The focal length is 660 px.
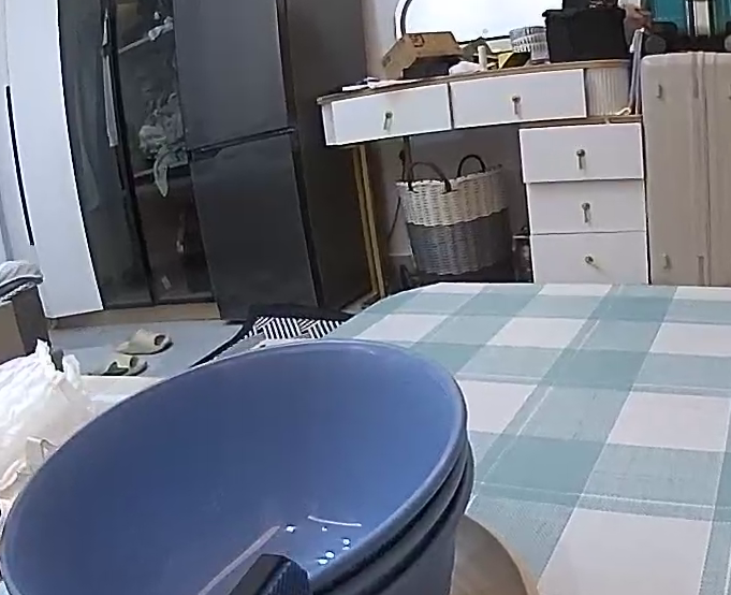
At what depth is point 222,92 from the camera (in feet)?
7.386

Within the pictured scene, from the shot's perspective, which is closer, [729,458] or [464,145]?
[729,458]

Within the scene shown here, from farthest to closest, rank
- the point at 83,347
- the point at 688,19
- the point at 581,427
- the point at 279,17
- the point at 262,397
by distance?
the point at 83,347
the point at 279,17
the point at 688,19
the point at 581,427
the point at 262,397

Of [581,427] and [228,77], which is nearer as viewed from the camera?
[581,427]

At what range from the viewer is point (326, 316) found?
7.574 ft

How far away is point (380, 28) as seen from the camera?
8.004 ft

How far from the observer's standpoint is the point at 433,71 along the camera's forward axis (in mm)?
2002

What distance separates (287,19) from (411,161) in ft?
2.323

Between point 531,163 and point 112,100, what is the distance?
1.863 meters

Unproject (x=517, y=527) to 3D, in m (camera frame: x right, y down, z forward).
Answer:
(0.079, 0.124, 0.333)

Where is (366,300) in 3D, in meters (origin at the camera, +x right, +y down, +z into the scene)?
(0.004, 0.010, 2.417)

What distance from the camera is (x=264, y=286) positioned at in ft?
7.979

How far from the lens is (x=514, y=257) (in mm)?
2120

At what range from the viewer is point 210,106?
229.6 centimetres

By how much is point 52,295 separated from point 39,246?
265mm

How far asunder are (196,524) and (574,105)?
5.582 feet

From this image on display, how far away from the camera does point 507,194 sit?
211.0cm

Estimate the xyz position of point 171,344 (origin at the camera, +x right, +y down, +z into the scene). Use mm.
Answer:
(-758, 157, 2455)

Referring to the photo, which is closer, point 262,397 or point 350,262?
point 262,397

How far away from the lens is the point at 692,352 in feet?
1.617

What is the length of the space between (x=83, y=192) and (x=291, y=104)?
134.5 cm

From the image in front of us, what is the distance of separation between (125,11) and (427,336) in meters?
2.512

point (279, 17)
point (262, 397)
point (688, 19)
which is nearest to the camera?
point (262, 397)
